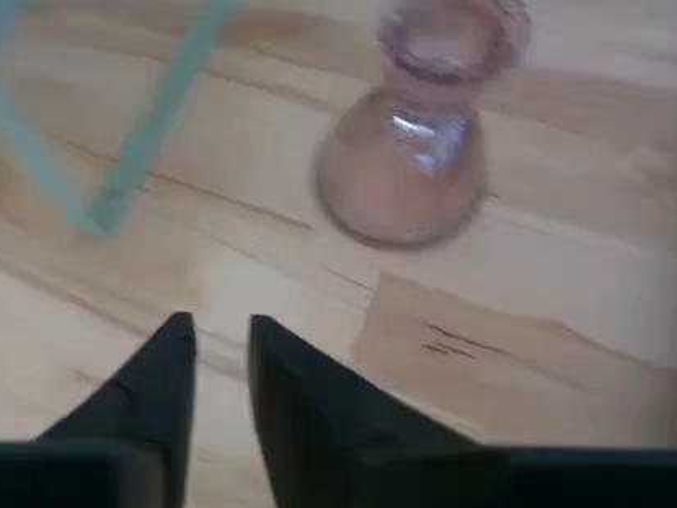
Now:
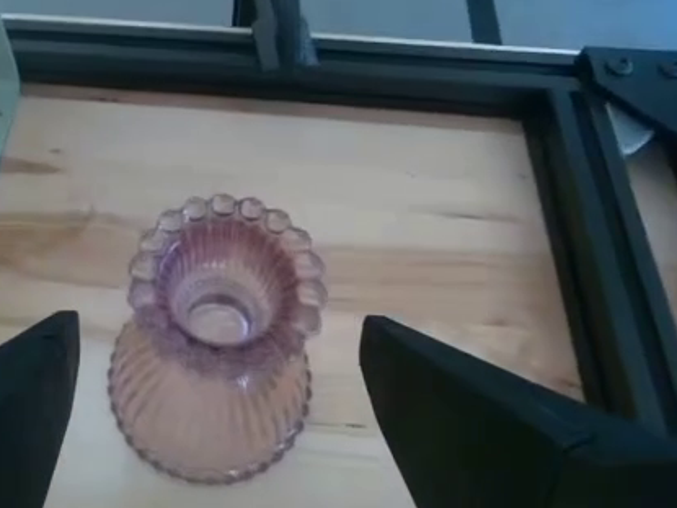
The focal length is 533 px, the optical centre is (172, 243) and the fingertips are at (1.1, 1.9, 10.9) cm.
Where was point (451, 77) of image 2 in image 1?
out of view
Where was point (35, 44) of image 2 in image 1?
out of view
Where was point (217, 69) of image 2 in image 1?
out of view
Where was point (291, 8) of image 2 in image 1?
out of view
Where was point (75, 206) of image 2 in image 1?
[302, 10]
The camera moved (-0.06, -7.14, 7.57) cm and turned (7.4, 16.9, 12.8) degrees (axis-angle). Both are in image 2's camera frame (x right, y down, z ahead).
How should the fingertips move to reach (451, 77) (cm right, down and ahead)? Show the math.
In image 1: out of view, so can't triangulate
Estimated depth ≈ 21.5 cm
Right of the camera = (x − centre x) × depth ÷ focal length = (451 − 172) × 21.5 ÷ 533 = 11.3 cm
Down from the camera = (y − centre y) × depth ÷ focal length = (77 − 243) × 21.5 ÷ 533 = -6.7 cm
From the fingertips = (right, down, depth) − fingertips = (11.3, -6.7, 21.5) − (1.1, 1.9, 10.9) = (10.2, -8.6, 10.6) cm
If I closed now, would that point be between the fingertips? no
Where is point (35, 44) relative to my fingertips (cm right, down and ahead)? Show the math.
In image 1: out of view, so can't triangulate
Estimated depth ≈ 23.8 cm
Right of the camera = (x − centre x) × depth ÷ focal length = (35 − 172) × 23.8 ÷ 533 = -6.1 cm
Down from the camera = (y − centre y) × depth ÷ focal length = (44 − 243) × 23.8 ÷ 533 = -8.9 cm
From the fingertips = (right, down, depth) − fingertips = (-6.1, -8.9, 23.8) − (1.1, 1.9, 10.9) = (-7.2, -10.8, 12.9) cm
If I closed now, would that point be between the fingertips? no
